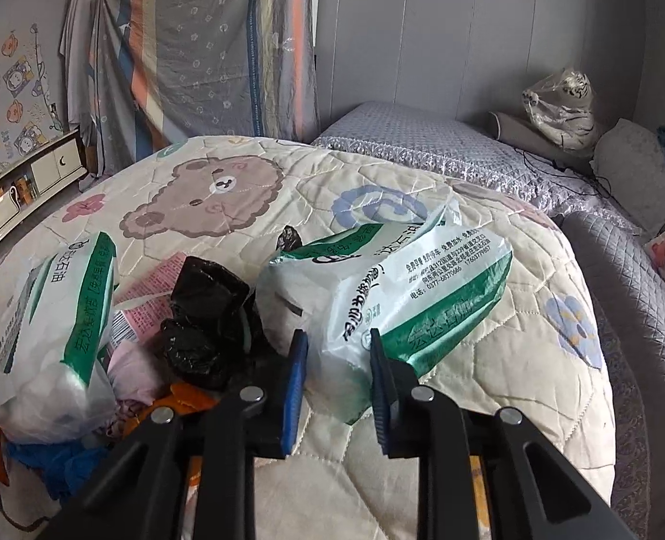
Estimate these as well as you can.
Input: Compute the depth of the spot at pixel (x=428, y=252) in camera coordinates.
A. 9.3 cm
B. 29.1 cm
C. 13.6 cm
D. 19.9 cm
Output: C
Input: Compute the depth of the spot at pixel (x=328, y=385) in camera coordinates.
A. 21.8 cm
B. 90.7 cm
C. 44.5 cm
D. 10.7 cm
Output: D
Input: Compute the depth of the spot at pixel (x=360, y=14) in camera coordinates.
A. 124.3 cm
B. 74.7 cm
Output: A
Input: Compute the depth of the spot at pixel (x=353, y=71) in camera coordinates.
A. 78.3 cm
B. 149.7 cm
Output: B
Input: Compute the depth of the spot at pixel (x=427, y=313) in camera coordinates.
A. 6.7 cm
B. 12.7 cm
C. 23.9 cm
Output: B
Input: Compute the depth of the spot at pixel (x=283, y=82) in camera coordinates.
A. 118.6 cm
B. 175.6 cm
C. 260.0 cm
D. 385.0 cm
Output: A
